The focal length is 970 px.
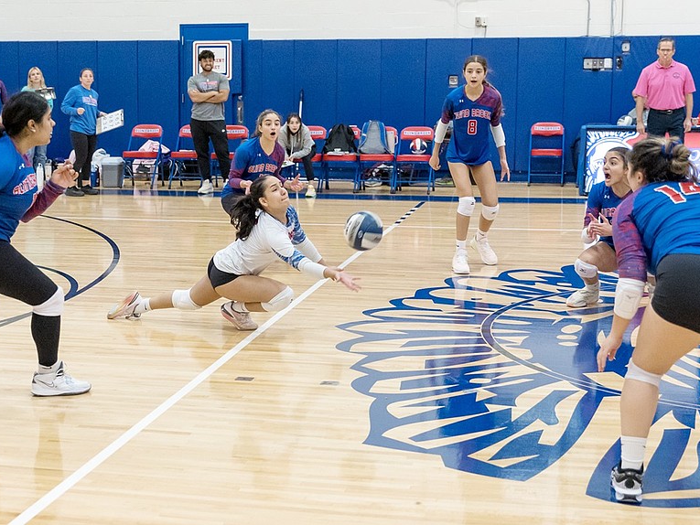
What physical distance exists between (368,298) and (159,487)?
354cm

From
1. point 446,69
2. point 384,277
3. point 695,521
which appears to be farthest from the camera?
point 446,69

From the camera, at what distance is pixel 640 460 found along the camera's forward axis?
132 inches

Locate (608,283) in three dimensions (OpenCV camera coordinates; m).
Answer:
(2.00, 0.16, 7.50)

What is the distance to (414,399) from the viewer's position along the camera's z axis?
4.54m

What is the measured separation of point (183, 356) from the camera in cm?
530

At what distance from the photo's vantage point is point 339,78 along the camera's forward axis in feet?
55.5

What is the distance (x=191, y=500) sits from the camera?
11.0 feet

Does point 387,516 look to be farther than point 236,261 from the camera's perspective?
No

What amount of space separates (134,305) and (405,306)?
1806 mm

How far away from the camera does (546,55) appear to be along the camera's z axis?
16.3 metres

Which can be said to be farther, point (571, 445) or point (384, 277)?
point (384, 277)

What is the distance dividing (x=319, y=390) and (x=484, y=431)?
945 millimetres

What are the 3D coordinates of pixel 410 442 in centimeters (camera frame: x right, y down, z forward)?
(25, 73, 395)

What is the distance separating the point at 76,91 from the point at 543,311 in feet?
32.4

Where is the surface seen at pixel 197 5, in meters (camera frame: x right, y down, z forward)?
(-2.77, -4.66, 17.54)

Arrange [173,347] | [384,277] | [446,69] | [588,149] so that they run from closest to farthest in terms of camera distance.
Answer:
1. [173,347]
2. [384,277]
3. [588,149]
4. [446,69]

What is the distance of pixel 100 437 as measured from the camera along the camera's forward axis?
3.98 meters

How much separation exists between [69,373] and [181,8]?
45.2ft

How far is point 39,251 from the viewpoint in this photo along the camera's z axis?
8.85m

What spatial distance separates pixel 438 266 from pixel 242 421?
4.23 m

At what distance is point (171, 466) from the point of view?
3.66 metres
